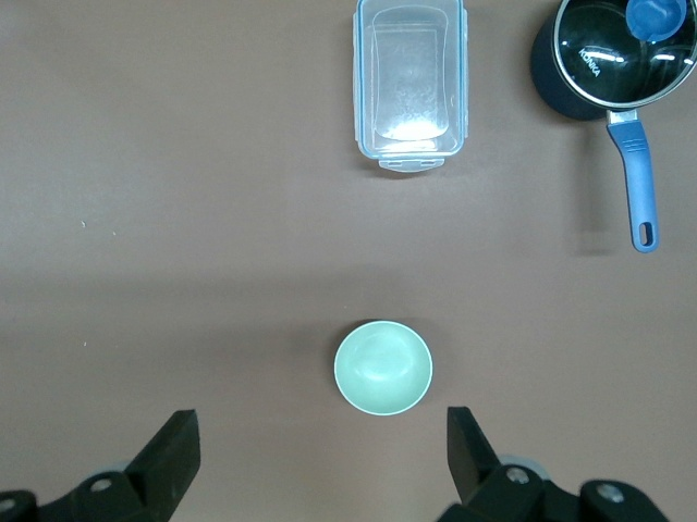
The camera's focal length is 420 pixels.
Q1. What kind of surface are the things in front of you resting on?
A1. They are resting on a plain, smooth, greyish-brown surface.

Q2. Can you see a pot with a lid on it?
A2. Yes, there is one.

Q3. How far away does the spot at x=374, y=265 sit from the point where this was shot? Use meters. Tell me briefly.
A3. In this image, the depth of the spot at x=374, y=265 is roughly 0.619m.

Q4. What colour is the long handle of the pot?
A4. Blue

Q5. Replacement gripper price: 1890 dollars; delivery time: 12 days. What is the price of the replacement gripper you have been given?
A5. The replacement gripper costs 1890 dollars.

